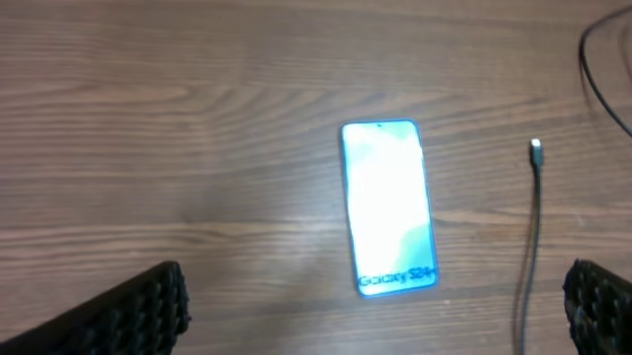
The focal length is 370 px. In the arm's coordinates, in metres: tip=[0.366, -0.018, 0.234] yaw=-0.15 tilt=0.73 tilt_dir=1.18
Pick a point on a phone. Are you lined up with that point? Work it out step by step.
Phone: pixel (387, 191)
Where the gripper would land, going straight down: (305, 255)
Error right in the picture ≈ 0.072 m
Error up in the picture ≈ 0.058 m
Picture right, in the arm's axes = (cos(yaw), sin(yaw)) = (cos(-0.15), sin(-0.15)) = (0.989, -0.149)
Picture up, in the arm's axes = (-sin(yaw), cos(yaw)) = (0.149, 0.989)
Move = error right × picture right + error up × picture up = 0.072 × (0.989, -0.149) + 0.058 × (0.149, 0.989) = (0.080, 0.047) m
Goal = tip + move = (0.366, -0.018) + (0.080, 0.047) = (0.446, 0.029) m
Distance to move = √(0.080² + 0.047²) = 0.093 m
Lined up (within 0.02 m)? 0.093 ≥ 0.02, so no
